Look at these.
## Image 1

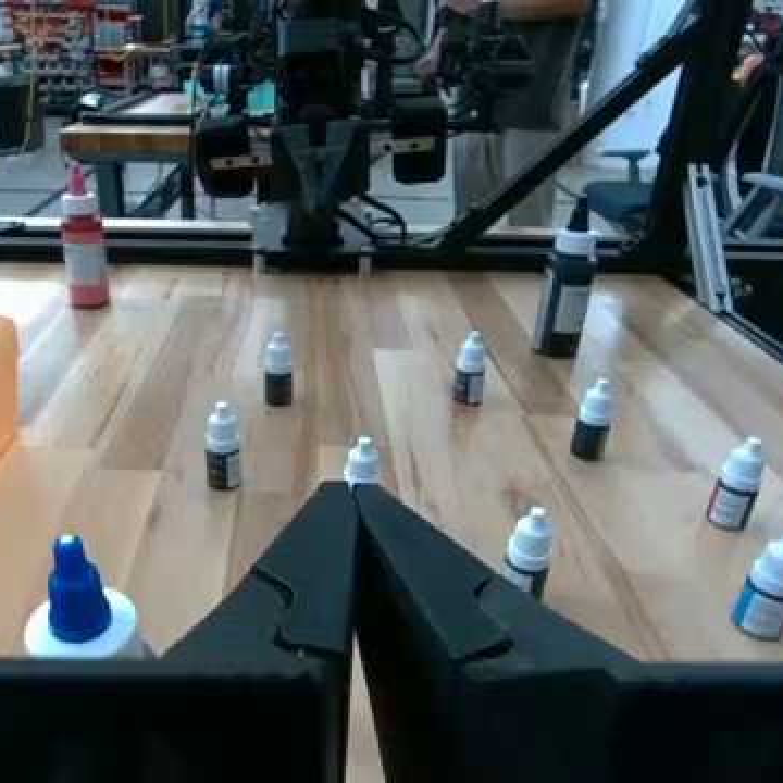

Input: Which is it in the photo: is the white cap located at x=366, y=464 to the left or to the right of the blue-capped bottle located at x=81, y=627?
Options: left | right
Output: right
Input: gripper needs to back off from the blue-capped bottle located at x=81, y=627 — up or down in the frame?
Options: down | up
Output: up
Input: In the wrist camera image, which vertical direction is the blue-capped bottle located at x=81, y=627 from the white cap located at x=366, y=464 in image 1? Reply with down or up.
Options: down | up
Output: down
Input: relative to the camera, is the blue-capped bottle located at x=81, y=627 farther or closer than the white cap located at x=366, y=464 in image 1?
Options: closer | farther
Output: closer
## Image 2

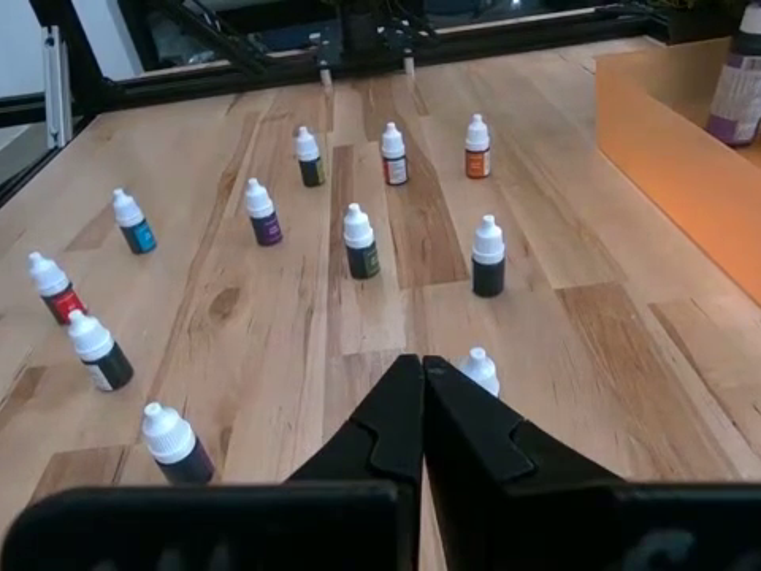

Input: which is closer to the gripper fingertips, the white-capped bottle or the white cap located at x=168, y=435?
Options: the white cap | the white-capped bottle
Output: the white cap
